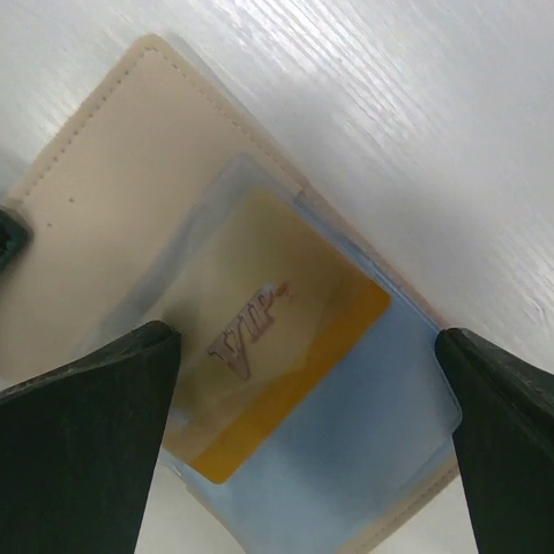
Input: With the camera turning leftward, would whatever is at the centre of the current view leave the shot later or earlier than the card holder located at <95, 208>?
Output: Earlier.
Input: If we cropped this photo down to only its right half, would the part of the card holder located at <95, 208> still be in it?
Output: No.
